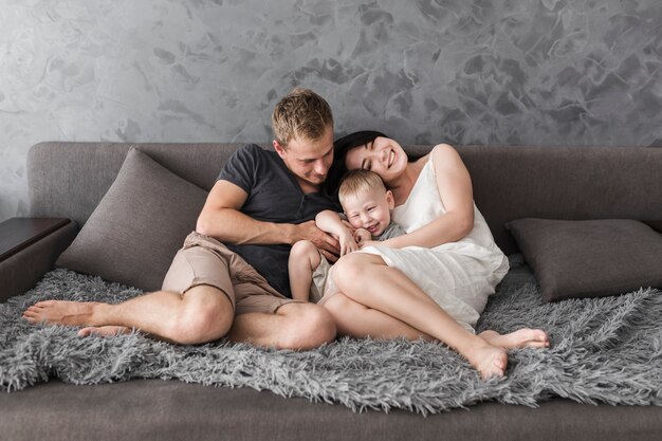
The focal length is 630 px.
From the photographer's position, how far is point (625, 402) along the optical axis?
1422mm

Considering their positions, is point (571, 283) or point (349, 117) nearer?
point (571, 283)

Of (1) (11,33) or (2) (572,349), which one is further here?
(1) (11,33)

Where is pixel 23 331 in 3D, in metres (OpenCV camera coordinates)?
(-0.82, 0.30, 1.68)

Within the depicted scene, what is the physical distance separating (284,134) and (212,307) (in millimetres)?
654

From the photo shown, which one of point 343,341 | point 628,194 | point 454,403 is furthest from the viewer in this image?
point 628,194

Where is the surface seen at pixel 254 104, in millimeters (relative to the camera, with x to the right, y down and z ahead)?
(-311, -472, 2562)

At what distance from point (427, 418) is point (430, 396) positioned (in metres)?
0.05

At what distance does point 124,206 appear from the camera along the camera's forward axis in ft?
7.34

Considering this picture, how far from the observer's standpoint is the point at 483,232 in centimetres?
212

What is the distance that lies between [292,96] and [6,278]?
3.43ft

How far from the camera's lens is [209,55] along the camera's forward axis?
2523mm

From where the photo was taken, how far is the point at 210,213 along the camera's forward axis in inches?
80.8

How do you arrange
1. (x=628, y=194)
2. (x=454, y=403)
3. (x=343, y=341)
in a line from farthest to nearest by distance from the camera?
(x=628, y=194) → (x=343, y=341) → (x=454, y=403)

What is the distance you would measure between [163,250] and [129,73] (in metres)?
0.81

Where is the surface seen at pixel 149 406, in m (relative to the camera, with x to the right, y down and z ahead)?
(-0.40, 0.41, 1.40)

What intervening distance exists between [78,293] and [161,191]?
1.57 ft

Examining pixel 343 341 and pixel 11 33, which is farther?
pixel 11 33

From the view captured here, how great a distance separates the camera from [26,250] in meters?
2.08

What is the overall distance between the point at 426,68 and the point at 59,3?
1.47 metres

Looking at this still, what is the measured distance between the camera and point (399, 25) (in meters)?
2.50

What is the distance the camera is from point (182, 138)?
260cm

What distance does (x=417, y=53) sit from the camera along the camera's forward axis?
8.28ft
